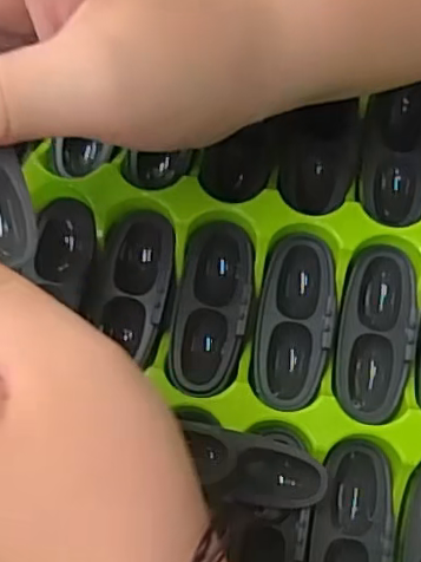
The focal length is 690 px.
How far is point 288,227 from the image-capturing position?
0.265 m

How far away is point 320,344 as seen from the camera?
0.253 metres

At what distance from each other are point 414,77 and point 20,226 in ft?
0.506

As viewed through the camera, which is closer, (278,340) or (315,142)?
(278,340)

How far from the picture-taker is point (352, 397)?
249 millimetres

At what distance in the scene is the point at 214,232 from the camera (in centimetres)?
26.9

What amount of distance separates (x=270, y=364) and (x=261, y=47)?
107mm

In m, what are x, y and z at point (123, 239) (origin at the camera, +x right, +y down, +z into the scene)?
(-0.033, -0.015, 0.269)

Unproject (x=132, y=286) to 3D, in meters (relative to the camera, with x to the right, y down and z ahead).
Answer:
(-0.030, 0.003, 0.266)

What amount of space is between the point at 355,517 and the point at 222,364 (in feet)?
0.241

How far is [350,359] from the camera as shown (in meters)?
0.254

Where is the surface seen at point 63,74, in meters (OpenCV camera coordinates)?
(-0.038, -0.052, 0.188)

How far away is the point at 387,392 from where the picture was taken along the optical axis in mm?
250

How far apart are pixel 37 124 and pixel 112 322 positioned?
0.087 m

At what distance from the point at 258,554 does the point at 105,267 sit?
12.0 centimetres

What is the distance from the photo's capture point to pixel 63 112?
193 mm

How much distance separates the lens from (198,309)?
0.858ft

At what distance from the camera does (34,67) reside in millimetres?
188

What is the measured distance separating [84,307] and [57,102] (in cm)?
8.8
